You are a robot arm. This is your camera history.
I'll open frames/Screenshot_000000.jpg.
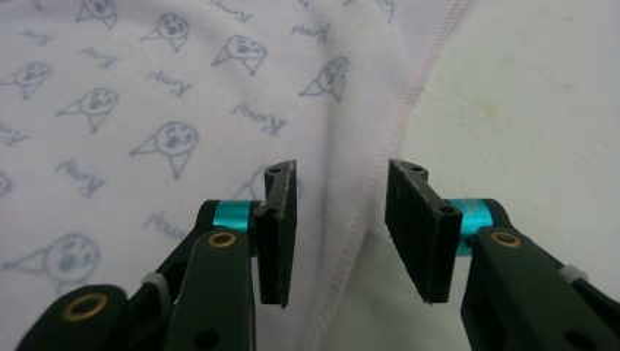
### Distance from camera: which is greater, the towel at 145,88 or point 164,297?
towel at 145,88

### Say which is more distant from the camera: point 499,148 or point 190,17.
point 190,17

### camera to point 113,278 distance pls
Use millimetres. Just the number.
104

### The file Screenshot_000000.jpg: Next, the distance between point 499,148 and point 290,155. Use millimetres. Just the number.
83

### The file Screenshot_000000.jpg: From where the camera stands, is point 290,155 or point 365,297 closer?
point 365,297

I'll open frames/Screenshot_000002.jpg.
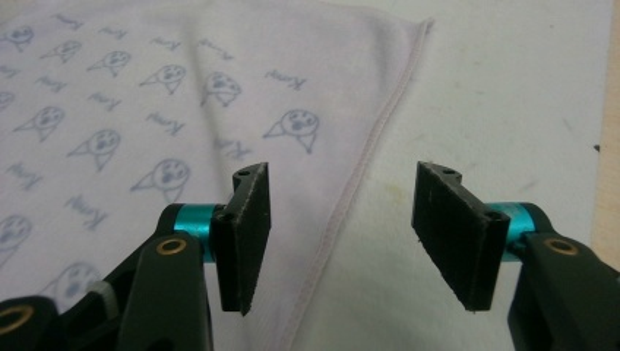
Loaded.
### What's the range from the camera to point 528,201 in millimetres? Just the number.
129

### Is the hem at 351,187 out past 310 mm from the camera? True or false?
false

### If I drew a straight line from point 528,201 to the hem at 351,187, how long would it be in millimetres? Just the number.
72

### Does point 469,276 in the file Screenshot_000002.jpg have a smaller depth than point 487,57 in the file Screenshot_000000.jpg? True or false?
true

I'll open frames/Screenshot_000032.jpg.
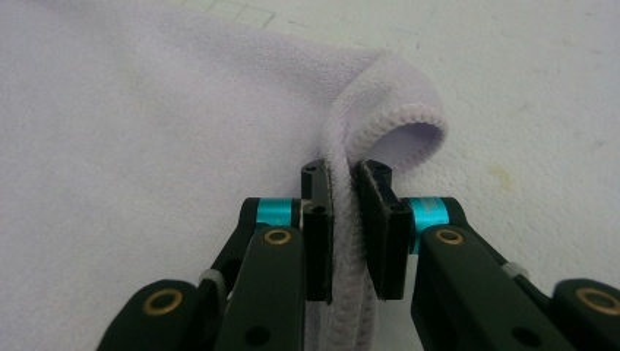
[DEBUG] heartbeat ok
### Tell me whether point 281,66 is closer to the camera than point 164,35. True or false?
true

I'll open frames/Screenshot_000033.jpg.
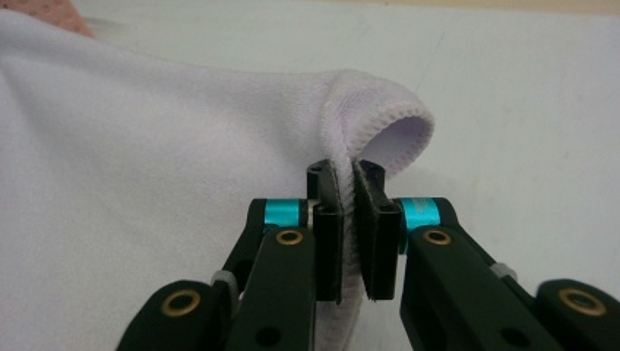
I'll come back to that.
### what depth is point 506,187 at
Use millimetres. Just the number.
172

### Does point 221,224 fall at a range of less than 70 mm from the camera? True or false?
false

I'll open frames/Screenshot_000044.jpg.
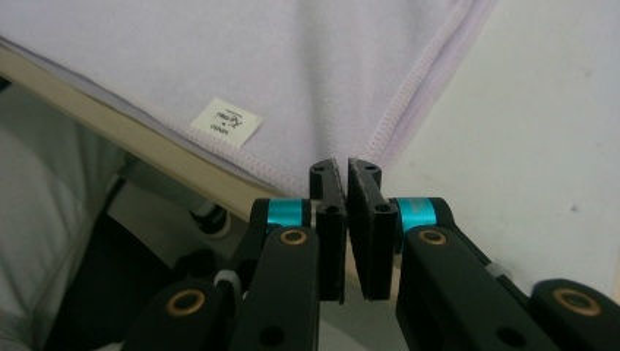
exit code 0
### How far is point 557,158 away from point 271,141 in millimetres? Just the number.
129

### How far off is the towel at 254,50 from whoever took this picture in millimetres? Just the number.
192

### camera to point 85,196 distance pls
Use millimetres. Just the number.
353

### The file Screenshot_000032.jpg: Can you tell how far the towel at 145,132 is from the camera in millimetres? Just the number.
141

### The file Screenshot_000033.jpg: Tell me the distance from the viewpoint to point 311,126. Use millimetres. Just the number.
129

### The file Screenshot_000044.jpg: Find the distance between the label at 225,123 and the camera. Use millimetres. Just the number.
169

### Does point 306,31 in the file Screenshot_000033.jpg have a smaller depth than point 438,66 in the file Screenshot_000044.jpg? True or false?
false

